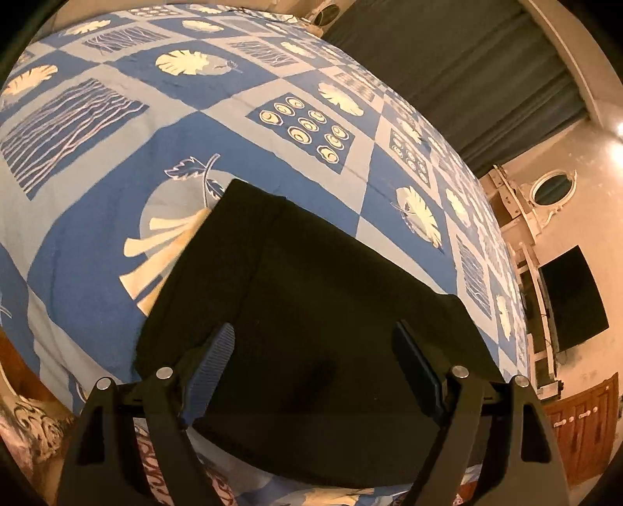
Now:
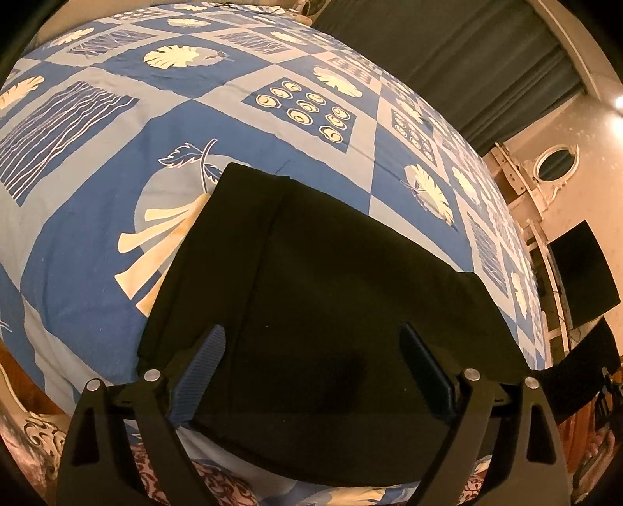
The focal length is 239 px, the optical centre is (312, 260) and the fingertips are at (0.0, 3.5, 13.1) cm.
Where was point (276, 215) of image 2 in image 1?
[269, 233]
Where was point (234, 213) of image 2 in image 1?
[231, 228]
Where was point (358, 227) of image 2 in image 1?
[345, 247]
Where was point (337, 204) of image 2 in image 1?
[326, 225]
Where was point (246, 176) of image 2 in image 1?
[247, 193]
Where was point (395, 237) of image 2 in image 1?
[379, 259]
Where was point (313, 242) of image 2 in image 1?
[300, 260]
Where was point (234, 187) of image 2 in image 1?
[235, 203]
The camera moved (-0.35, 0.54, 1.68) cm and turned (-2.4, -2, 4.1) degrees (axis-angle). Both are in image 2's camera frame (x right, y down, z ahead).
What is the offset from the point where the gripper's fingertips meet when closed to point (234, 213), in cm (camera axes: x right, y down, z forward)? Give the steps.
Same point in image 1: (231, 228)
Lens distortion: too large to triangulate
Depth ≈ 14.8 cm
Right of the camera ≈ -5.1 cm
Down from the camera ≈ -3.1 cm
From the fingertips = (right, down, depth) - fingertips = (-5.1, -3.1, 14.8) - (0.0, 3.5, 13.1) = (-5.1, -6.6, 1.7) cm
Between the fingers? no
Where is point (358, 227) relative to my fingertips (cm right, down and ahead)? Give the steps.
Same point in image 1: (345, 247)
Lens distortion: small
With the camera's turn undone = (345, 247) rotated by (2.4, 2, -4.1) degrees = (352, 234)
Disparity in y = 234 - 227 = 7 px, too small to triangulate
Depth ≈ 17.9 cm
Right of the camera = (x - centre x) · depth / focal length = (358 - 312) · 17.9 / 239 = 3.4 cm
Down from the camera = (y - centre y) · depth / focal length = (227 - 260) · 17.9 / 239 = -2.5 cm
From the fingertips = (right, down, depth) - fingertips = (3.4, -2.5, 17.9) - (0.0, 3.5, 13.1) = (3.4, -6.0, 4.8) cm
Between the fingers? no
